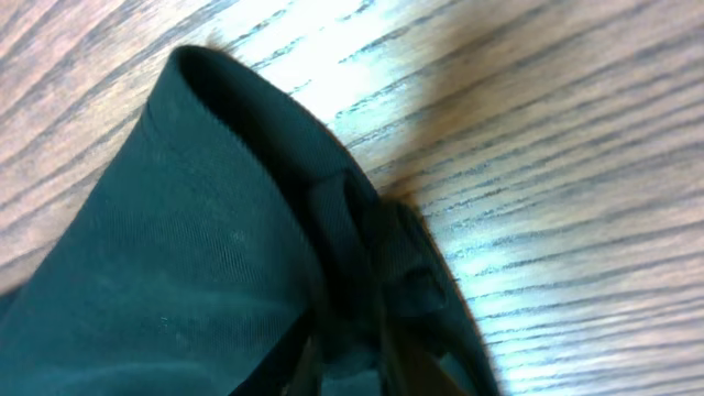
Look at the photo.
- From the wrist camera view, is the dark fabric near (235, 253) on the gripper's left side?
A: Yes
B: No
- A
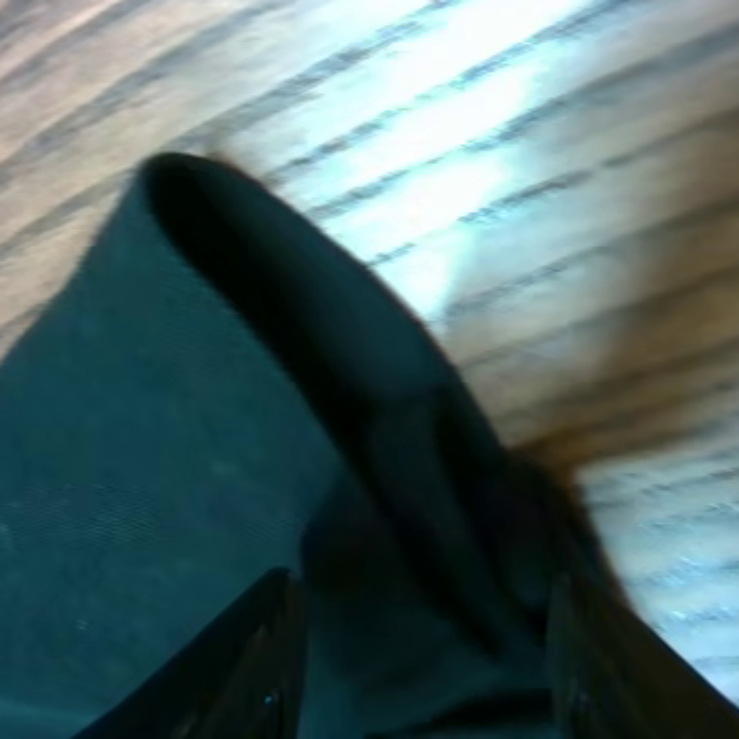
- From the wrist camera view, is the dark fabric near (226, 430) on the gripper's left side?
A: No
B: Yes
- B
